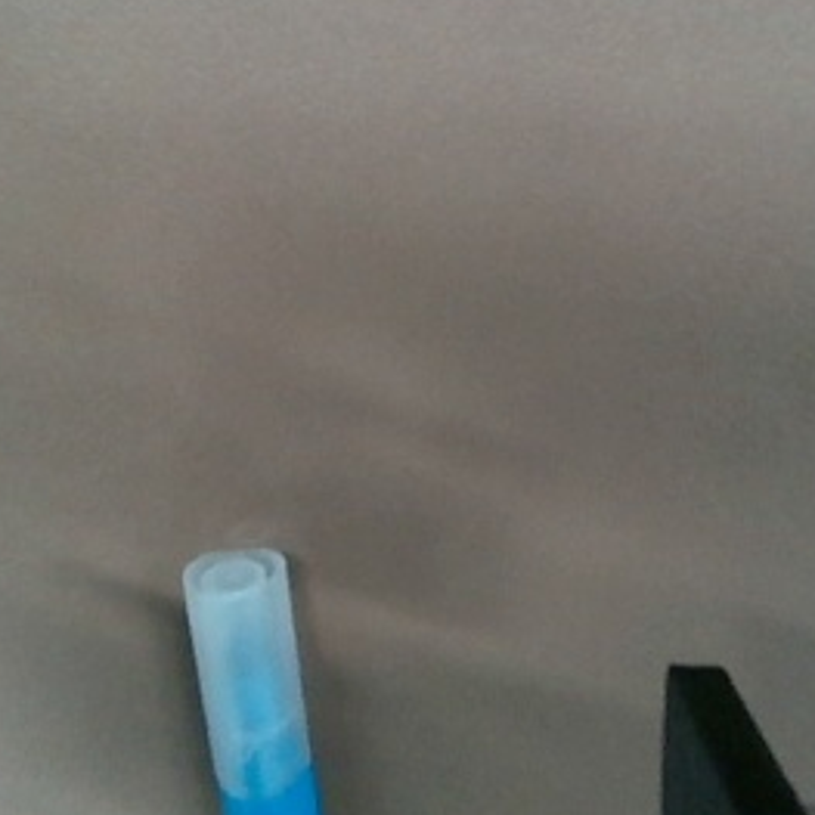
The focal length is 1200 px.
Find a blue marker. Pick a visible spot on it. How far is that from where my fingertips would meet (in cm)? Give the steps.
Where the fingertips would meet: at (325, 695), depth ≈ 16.4 cm
Blue marker: at (258, 779), depth ≈ 18.2 cm
Ahead = object depth − fingertip depth = 18.2 − 16.4 = 1.8 cm
Right of the fingertips ≈ -1.1 cm
Down from the fingertips ≈ 2.0 cm
Total distance = √(ahead² + right² + down²) = √(1.8² + (-1.1)² + 2.0²) = 2.9 cm
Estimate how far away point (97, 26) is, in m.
0.164
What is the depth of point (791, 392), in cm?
17.0
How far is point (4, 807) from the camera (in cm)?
19.9
